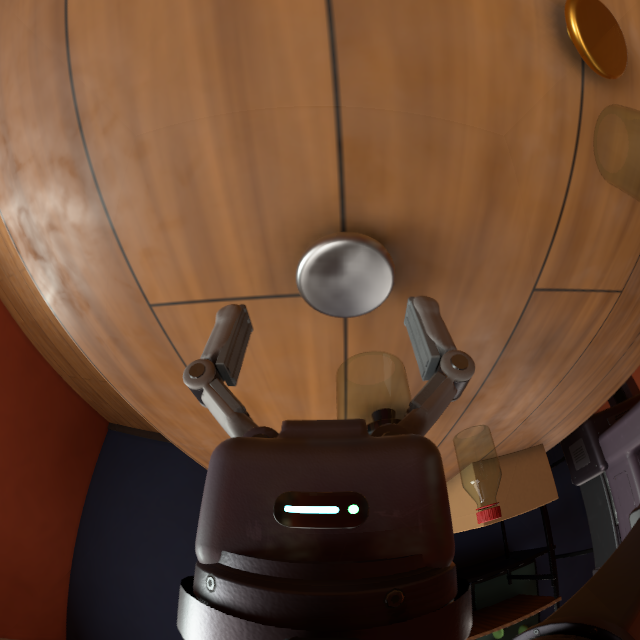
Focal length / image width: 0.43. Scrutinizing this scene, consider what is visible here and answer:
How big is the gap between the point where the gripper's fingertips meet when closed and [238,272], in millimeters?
66

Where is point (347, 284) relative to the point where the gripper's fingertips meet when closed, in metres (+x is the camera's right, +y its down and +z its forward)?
(0.011, -0.014, 0.017)

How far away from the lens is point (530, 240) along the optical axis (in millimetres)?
129

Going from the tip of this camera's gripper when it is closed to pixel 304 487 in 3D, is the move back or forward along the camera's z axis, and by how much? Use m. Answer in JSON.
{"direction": "back", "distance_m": 0.071}

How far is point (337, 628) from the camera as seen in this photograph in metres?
0.02

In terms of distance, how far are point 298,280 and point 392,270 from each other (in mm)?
48

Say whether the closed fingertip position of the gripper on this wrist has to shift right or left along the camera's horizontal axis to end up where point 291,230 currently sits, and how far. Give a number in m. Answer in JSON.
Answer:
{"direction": "left", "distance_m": 0.018}

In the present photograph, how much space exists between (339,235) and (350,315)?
0.05 m

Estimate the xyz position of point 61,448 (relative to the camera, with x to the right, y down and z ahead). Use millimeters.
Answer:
(-2700, 1342, 1693)

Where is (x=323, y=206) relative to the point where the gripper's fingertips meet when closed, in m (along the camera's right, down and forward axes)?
(-0.001, -0.052, 0.007)

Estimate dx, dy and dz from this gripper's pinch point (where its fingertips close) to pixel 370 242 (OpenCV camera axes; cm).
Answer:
(2.0, -3.2, 0.2)

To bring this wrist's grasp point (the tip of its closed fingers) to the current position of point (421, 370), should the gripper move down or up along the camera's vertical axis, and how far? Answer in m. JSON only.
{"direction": "down", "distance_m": 0.023}

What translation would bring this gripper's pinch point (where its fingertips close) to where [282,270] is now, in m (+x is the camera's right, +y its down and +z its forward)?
(-0.025, -0.025, 0.033)

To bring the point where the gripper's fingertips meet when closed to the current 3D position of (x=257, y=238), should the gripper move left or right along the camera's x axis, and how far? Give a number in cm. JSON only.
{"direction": "left", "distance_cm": 3.7}

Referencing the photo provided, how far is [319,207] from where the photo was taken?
0.417 ft

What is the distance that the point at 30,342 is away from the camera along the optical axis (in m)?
1.53

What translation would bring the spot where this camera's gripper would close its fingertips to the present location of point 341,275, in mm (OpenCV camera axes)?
(8, -18, 13)

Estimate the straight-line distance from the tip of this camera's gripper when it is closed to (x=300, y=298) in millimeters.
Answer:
50

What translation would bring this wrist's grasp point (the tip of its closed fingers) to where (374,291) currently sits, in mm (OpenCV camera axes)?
(25, -11, 20)

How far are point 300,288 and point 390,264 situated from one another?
0.05 meters
